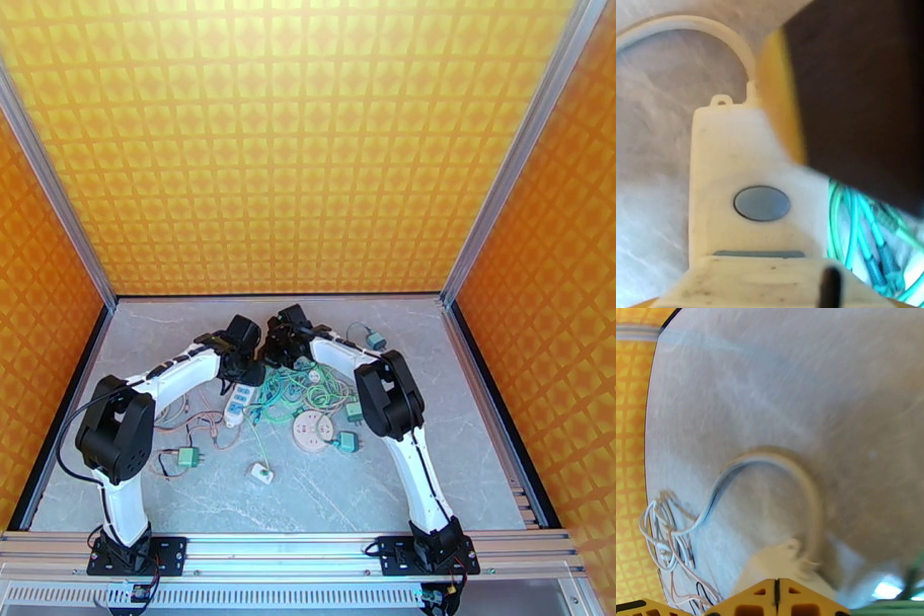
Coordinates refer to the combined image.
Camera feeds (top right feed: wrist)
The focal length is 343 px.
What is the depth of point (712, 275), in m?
0.07
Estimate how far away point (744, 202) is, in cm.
11.0
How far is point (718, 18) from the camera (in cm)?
15.2
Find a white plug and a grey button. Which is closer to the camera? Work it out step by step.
White plug: at (764, 303), depth ≈ 5.9 cm
Grey button: at (762, 203), depth ≈ 11.0 cm
Compare the depths: 5.9 < 11.0
Closer to the camera: white plug
